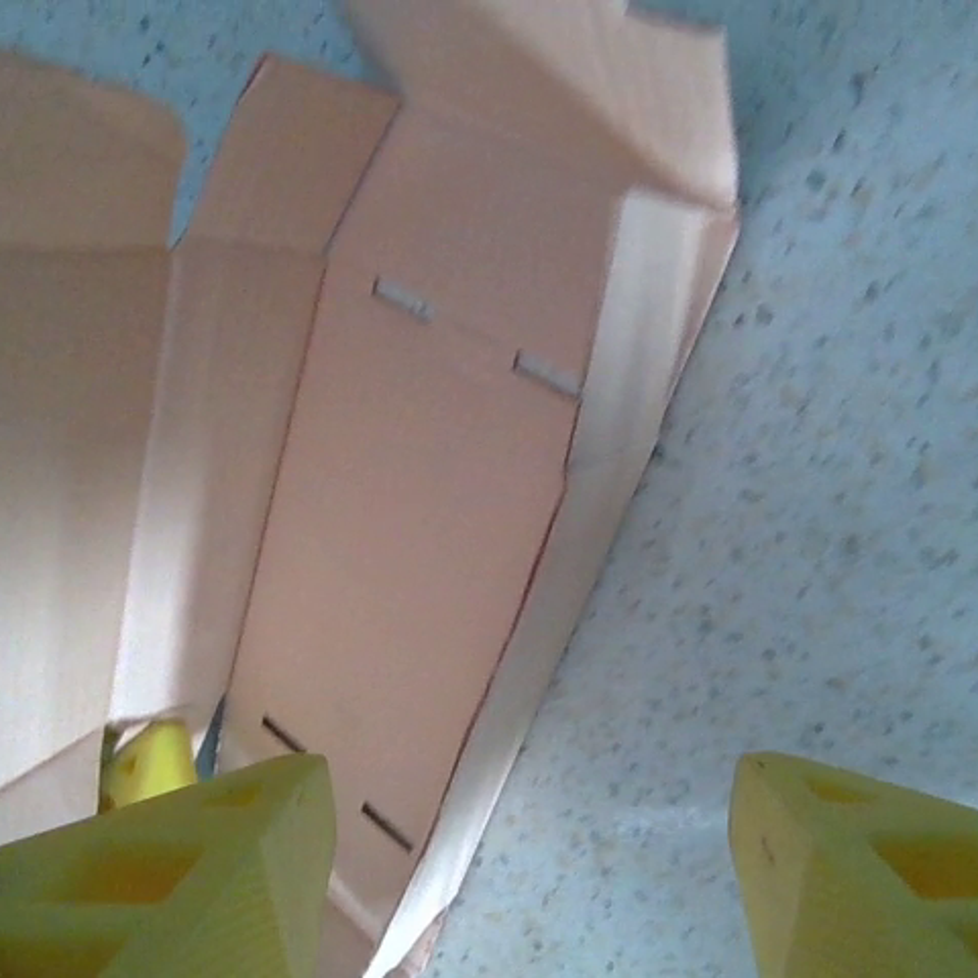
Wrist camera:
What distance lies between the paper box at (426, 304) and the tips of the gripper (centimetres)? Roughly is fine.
Roughly 13 centimetres
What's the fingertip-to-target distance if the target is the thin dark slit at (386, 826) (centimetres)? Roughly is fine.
Roughly 16 centimetres
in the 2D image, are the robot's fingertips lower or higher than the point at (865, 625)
Lower
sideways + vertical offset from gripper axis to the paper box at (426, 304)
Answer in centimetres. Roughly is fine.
2 centimetres to the left, 3 centimetres up
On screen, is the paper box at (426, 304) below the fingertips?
No
